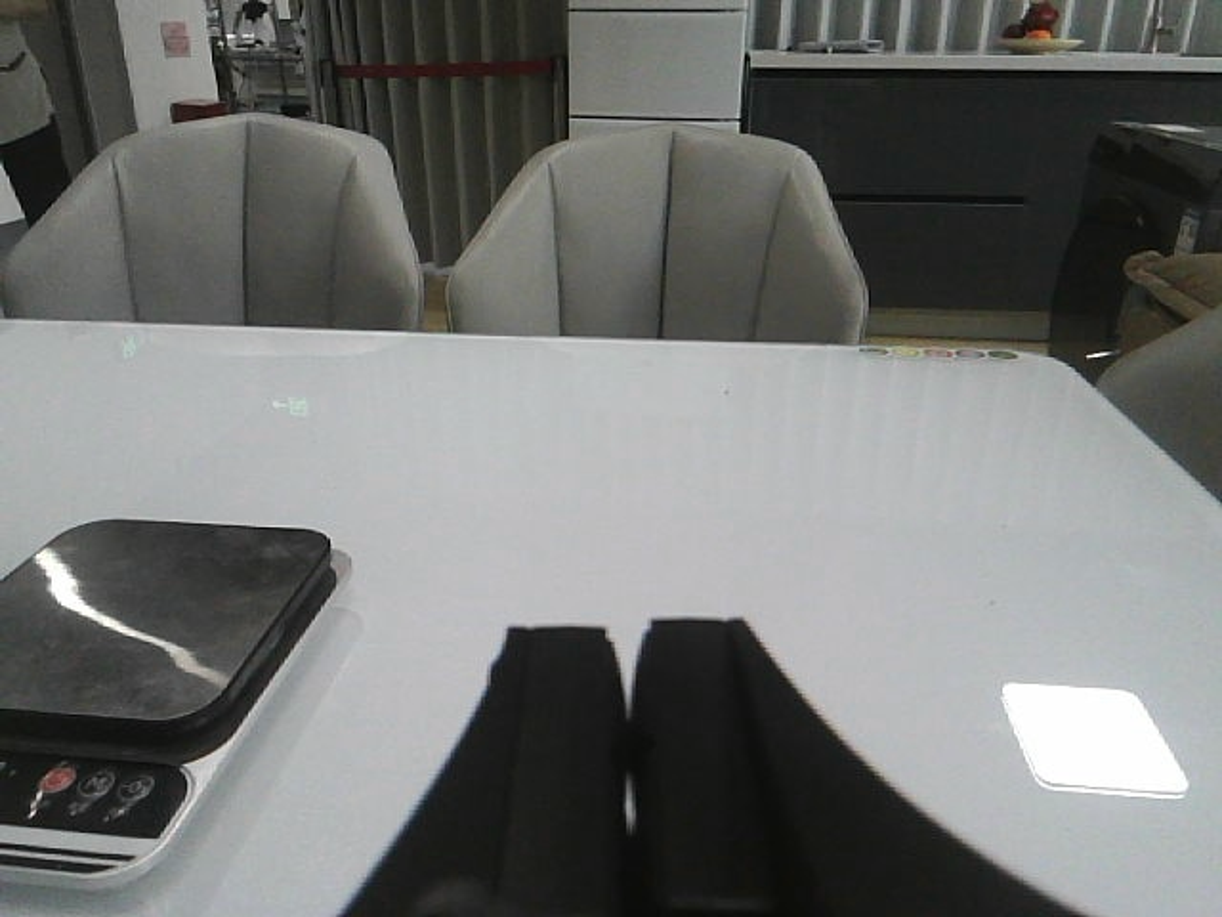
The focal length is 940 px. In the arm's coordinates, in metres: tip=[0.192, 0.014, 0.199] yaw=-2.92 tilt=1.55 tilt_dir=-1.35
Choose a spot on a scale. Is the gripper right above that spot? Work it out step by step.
Scale: at (149, 631)
Spot straight below the gripper: (629, 694)
Offset right in the image ≈ -0.195 m
Offset up in the image ≈ 0.234 m
Image right, in the arm's axes = (cos(yaw), sin(yaw)) = (cos(-2.92), sin(-2.92)) = (-0.976, -0.220)
Image up, in the arm's axes = (-sin(yaw), cos(yaw)) = (0.220, -0.976)
Move = offset right · image right + offset up · image up = -0.195 · (-0.976, -0.220) + 0.234 · (0.220, -0.976) = (0.242, -0.185) m
New position = tip + move = (0.192, 0.014) + (0.242, -0.185) = (0.434, -0.171) m
Length of the move = √(0.242² + (-0.185)²) = 0.305 m
Lined up (within 0.02 m)? 0.305 ≥ 0.02, so no
